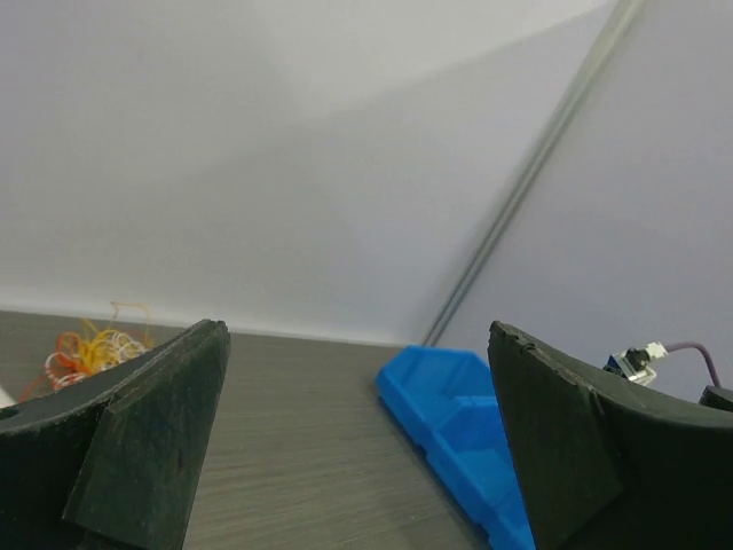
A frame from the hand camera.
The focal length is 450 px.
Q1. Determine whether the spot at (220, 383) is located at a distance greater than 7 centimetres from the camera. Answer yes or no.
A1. Yes

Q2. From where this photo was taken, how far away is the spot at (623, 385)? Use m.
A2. About 0.092 metres

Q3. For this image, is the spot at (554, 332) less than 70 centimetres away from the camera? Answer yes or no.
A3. No

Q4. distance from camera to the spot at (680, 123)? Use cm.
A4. About 83.2 centimetres

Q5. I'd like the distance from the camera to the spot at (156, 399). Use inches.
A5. About 3.9 inches

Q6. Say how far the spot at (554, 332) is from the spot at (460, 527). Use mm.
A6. About 475 millimetres

